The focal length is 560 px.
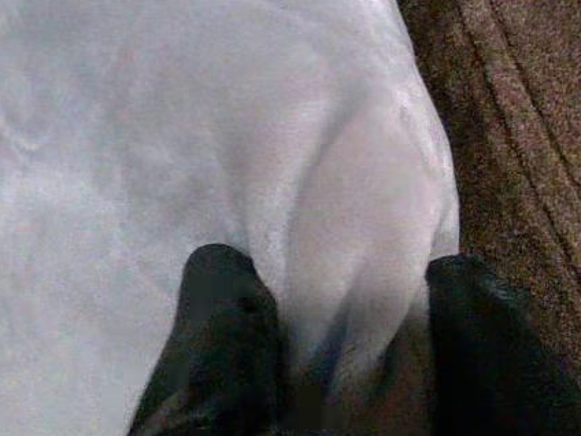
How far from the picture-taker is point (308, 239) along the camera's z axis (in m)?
0.083

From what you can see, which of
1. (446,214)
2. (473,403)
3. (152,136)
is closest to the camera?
(473,403)

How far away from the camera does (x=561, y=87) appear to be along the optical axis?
0.114m

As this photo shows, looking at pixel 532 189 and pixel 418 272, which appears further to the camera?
pixel 532 189

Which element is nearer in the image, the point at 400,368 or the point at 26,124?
the point at 400,368

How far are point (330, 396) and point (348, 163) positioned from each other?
0.035 m

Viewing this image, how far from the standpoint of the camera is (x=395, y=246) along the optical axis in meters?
0.078

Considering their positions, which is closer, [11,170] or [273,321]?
[273,321]

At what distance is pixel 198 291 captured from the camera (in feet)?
0.262

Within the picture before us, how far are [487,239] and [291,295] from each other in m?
0.056

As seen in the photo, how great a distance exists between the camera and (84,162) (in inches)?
4.83

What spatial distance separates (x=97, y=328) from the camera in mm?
120

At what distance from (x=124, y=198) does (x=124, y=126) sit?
0.015 m

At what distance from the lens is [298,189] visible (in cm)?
8.7

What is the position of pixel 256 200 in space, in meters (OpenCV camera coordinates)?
(-0.005, -0.003, 0.090)

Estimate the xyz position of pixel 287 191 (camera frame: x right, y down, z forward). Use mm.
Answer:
(0, -4, 88)

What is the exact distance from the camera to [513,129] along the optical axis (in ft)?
0.364

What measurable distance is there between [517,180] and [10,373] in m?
0.141

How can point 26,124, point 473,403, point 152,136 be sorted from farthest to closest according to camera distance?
point 26,124
point 152,136
point 473,403

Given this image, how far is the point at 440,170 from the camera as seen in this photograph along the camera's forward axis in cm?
9.2

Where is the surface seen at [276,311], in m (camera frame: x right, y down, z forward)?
(-0.002, 0.014, 0.080)

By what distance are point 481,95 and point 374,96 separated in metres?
0.032

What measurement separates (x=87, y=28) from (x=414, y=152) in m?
0.082
